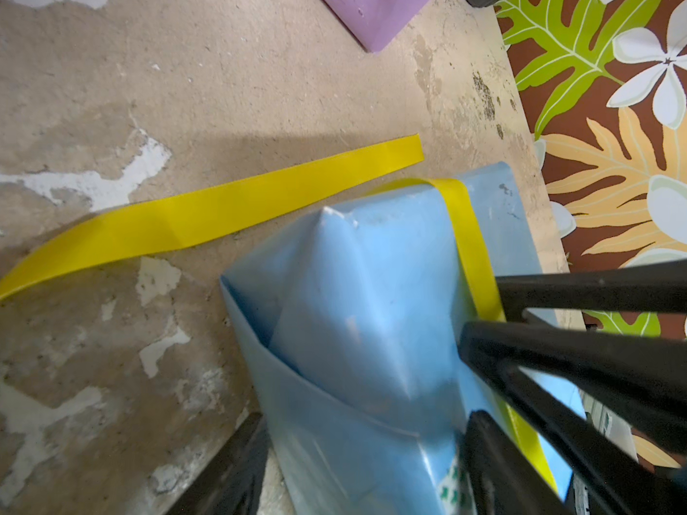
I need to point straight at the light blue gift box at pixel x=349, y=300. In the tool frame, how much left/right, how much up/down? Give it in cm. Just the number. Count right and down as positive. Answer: [-0.6, -3.9]
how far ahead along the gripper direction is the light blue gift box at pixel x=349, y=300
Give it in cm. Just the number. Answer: 0.6
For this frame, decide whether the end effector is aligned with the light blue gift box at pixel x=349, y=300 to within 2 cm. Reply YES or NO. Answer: NO
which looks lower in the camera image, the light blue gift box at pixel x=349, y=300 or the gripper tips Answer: the gripper tips
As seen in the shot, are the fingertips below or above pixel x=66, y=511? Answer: above
